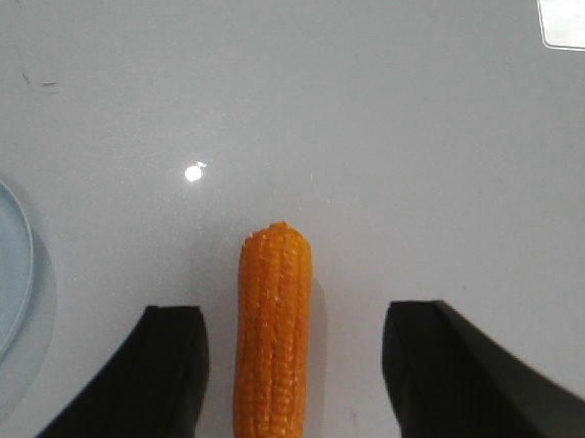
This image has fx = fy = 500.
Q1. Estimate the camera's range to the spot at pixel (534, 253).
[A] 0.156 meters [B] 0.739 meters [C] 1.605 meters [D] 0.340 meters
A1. D

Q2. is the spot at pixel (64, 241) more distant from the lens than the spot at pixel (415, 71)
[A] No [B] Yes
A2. A

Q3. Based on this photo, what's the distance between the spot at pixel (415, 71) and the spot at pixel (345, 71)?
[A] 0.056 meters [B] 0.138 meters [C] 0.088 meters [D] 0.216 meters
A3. A

